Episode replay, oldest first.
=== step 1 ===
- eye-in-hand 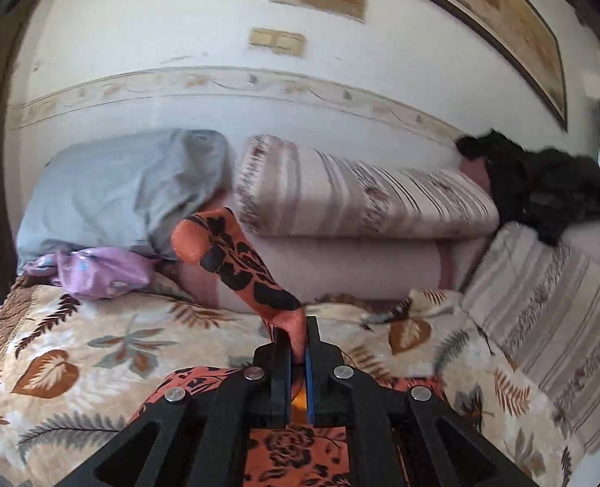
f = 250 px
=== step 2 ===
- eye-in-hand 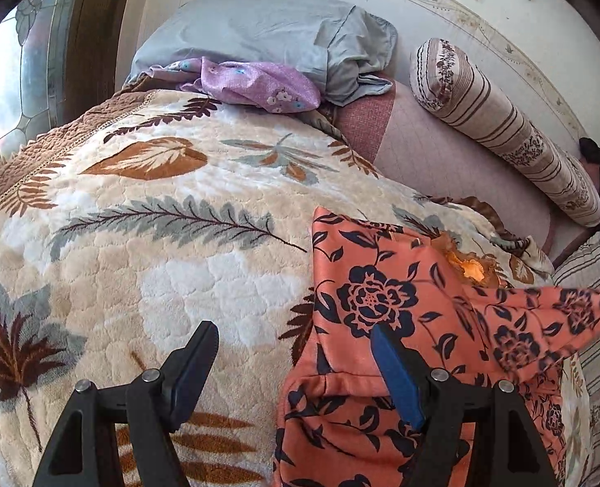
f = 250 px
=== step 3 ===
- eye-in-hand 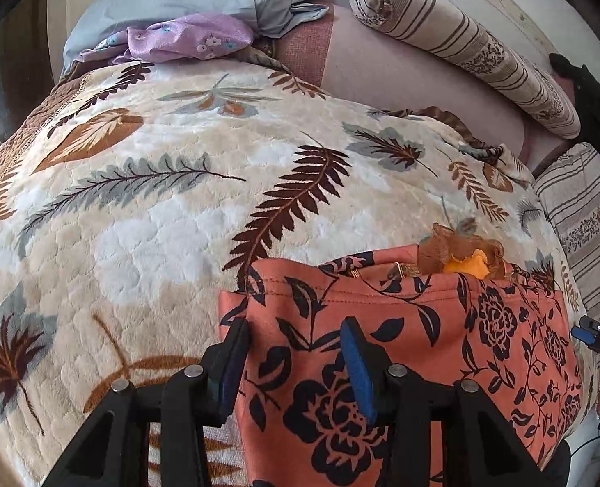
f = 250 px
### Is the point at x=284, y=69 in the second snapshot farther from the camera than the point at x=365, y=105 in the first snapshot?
no

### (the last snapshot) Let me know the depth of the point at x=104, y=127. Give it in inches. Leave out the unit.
9.0

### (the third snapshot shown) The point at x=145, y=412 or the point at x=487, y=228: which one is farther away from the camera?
point at x=487, y=228

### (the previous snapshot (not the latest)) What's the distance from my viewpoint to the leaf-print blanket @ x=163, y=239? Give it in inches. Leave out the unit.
7.6

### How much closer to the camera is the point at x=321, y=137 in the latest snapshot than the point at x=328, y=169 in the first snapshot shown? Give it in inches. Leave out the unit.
7.6

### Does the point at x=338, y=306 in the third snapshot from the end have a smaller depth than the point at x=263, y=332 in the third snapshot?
no

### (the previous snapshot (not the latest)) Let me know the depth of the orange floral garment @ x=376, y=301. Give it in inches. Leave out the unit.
7.8

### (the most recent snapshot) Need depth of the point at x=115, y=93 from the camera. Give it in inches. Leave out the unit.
11.0

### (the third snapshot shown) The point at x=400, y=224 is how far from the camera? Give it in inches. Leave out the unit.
9.8

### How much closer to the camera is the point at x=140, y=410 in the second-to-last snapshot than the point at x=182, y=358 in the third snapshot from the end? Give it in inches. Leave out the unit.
12.2

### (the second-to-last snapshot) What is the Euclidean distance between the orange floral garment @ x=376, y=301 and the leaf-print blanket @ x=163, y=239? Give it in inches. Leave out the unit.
7.4

